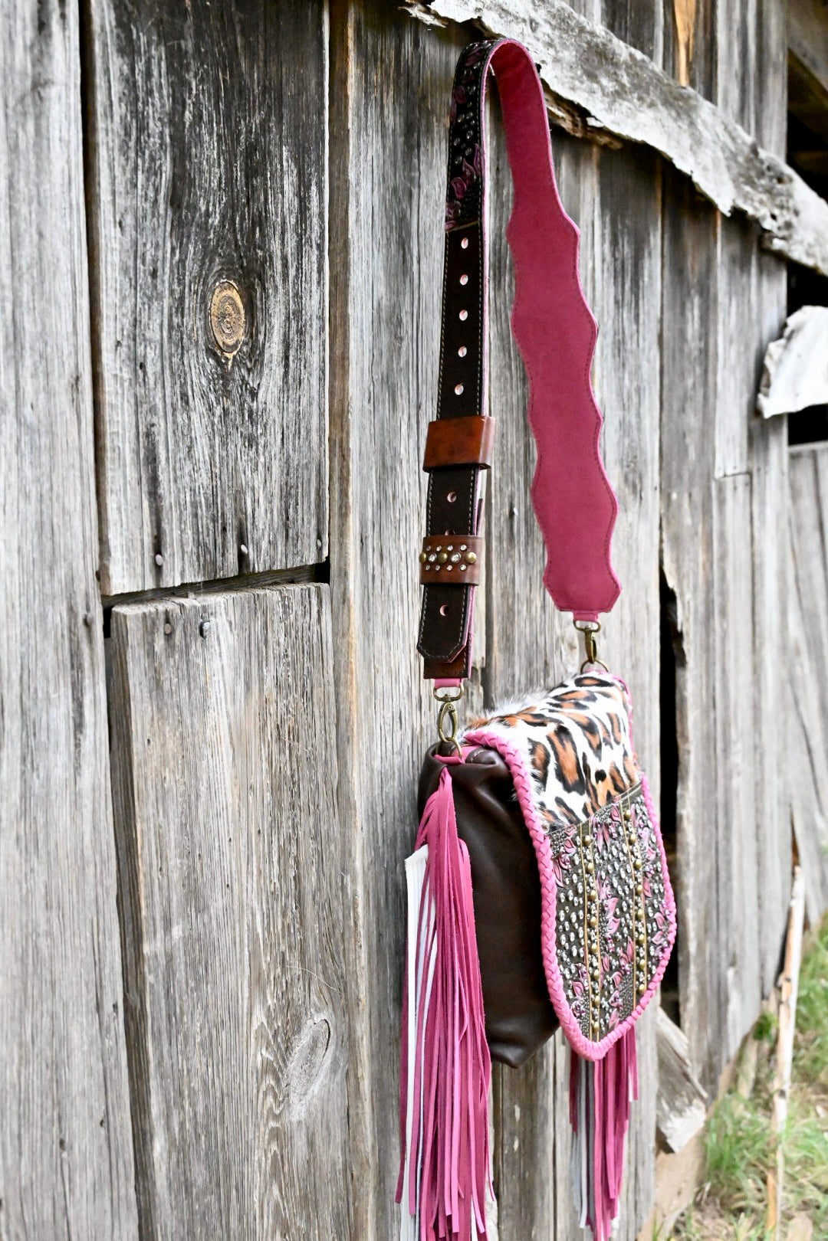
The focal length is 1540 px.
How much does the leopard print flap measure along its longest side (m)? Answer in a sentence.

Taking its longest dimension, the leopard print flap measures about 0.29 metres.

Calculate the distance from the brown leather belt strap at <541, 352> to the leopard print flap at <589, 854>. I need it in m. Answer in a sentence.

The real-world distance between the brown leather belt strap at <541, 352> and the leopard print flap at <589, 854> is approximately 0.43 metres.

